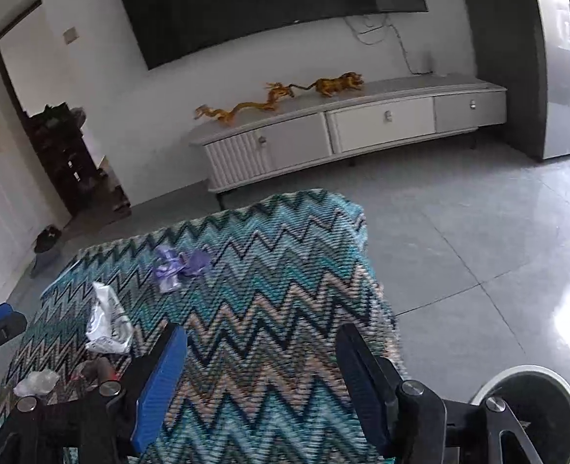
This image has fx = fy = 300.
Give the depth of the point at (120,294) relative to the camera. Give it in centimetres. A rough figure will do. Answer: approximately 43 centimetres
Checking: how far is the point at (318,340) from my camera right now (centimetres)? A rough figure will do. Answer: approximately 29 centimetres
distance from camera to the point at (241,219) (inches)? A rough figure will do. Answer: approximately 20 inches
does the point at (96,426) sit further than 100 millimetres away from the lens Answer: no
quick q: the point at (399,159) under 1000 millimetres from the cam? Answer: no
